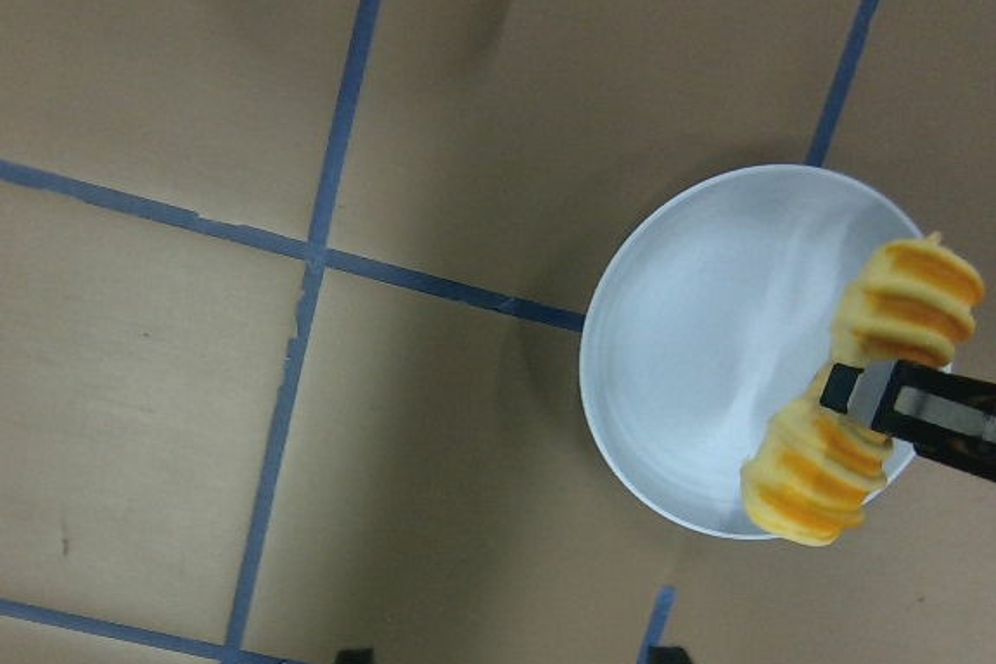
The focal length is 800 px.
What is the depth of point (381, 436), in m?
0.459
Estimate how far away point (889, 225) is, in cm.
42.8
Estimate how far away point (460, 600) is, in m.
0.472
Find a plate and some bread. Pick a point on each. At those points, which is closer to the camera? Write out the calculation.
Plate: pixel (701, 363), depth ≈ 44.8 cm
Bread: pixel (820, 466), depth ≈ 38.0 cm
Comparison: 38.0 < 44.8
Closer to the camera: bread
